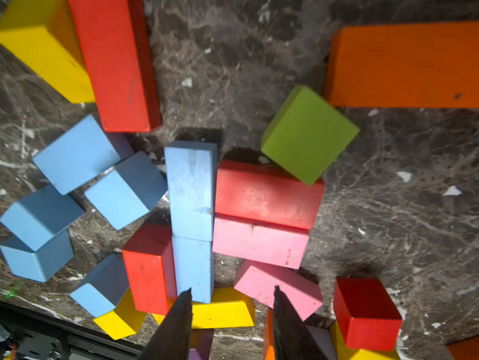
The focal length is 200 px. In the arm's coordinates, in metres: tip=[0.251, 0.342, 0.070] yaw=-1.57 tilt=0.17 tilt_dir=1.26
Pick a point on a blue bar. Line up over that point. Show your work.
Blue bar: at (191, 190)
Where the gripper would land: (241, 240)
Offset right in the picture ≈ -0.032 m
Offset up in the picture ≈ 0.032 m
Picture right, in the arm's axes = (cos(yaw), sin(yaw)) = (cos(-1.57), sin(-1.57)) = (0.001, -1.000)
Picture up, in the arm's axes = (-sin(yaw), cos(yaw)) = (1.000, 0.001)
Move = offset right · picture right + offset up · picture up = -0.032 · (0.001, -1.000) + 0.032 · (1.000, 0.001) = (0.032, 0.032) m
New position = tip + move = (0.251, 0.342) + (0.032, 0.032) = (0.283, 0.374) m
Length of the move = √(0.032² + 0.032²) = 0.045 m
Lined up to begin with (within 0.02 m)? 0.045 ≥ 0.02, so no
